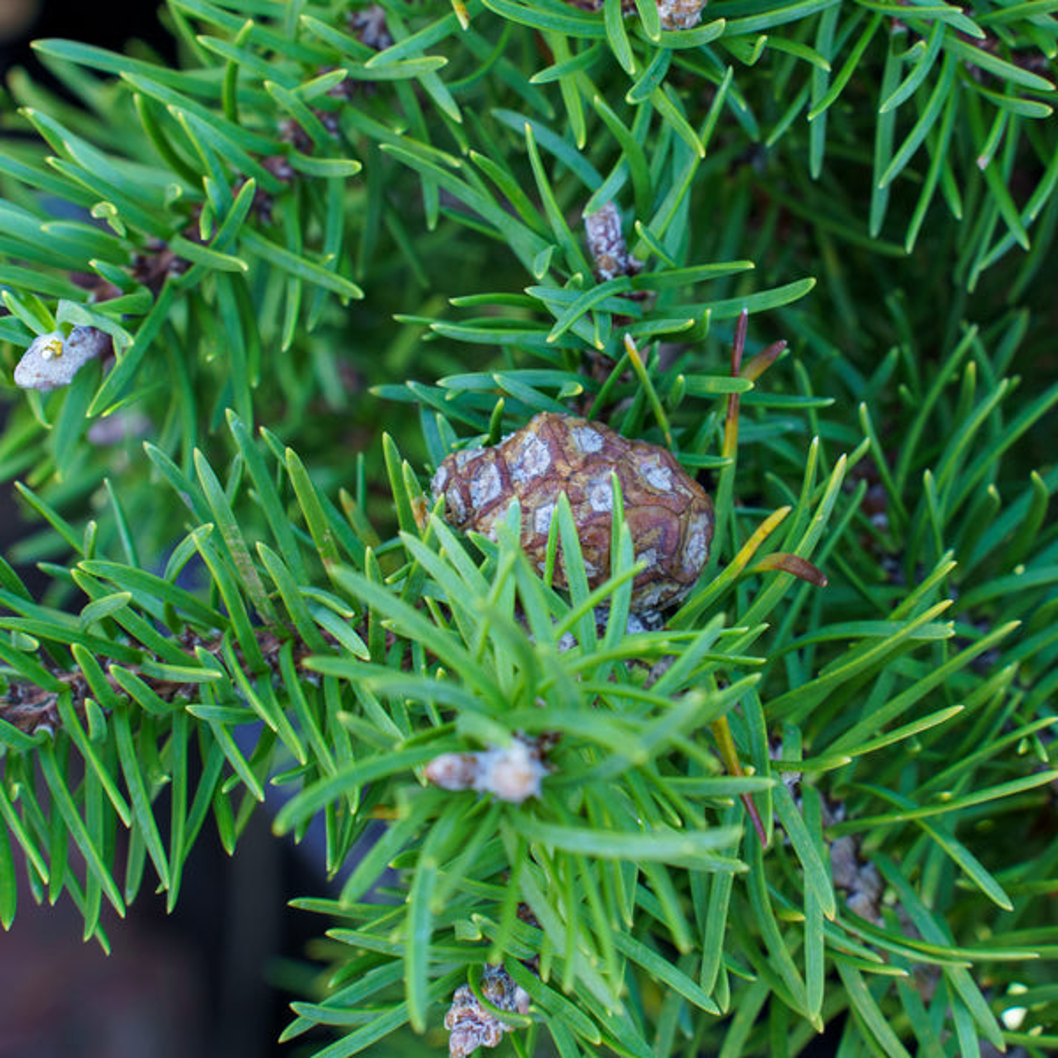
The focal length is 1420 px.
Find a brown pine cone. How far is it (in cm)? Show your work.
Position in the image: (591, 499)
Edges: (450, 457), (711, 542)
Span in pixels = sqrt((711 - 450)**2 + (542 - 457)**2) = 274 px
Physical span ~ 3.4 cm
Distance = focal length * physical span / span in pixels = 1420 * 3.4 / 274 = 17.6 cm
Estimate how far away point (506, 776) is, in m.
0.15
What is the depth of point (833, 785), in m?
0.20
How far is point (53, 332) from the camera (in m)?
0.19
